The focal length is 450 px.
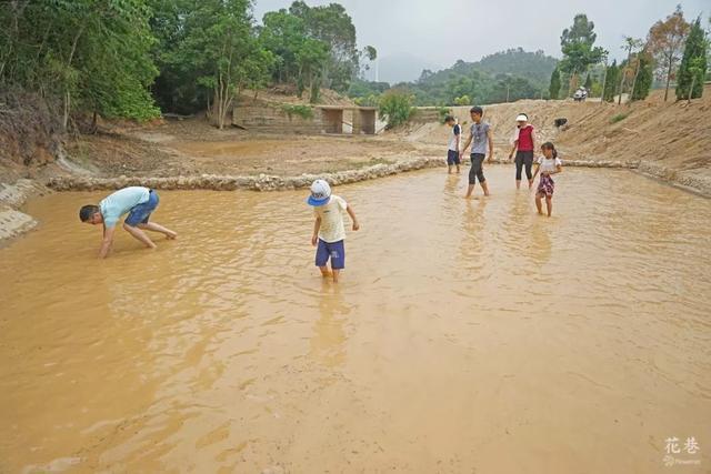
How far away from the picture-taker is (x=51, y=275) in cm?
530

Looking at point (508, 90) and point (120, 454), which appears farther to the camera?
point (508, 90)

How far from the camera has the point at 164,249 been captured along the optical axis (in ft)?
20.8

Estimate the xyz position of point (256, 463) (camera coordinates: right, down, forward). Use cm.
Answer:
(-56, 127, 253)

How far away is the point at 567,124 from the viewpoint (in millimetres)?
25250

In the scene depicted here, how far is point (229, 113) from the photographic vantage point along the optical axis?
3444 centimetres

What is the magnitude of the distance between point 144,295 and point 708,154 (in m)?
14.4

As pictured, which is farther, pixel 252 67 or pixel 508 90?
pixel 508 90

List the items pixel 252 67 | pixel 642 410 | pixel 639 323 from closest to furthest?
pixel 642 410
pixel 639 323
pixel 252 67

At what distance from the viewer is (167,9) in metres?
29.6

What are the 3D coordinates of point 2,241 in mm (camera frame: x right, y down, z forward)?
(-5092, 64, 6496)

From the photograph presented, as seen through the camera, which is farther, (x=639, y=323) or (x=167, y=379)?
(x=639, y=323)

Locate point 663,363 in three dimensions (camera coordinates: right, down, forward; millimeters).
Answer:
(2339, 961, 3414)

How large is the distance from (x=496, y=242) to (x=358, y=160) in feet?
37.6

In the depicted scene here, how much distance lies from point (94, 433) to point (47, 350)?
136 cm

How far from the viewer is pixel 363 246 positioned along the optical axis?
20.9ft

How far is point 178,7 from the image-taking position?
2994 centimetres

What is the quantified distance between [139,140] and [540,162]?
18513mm

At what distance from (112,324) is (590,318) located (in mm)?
4406

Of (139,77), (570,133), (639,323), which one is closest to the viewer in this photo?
(639,323)

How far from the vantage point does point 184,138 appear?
1062 inches

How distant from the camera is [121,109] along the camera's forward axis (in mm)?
18156

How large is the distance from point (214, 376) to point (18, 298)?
282cm
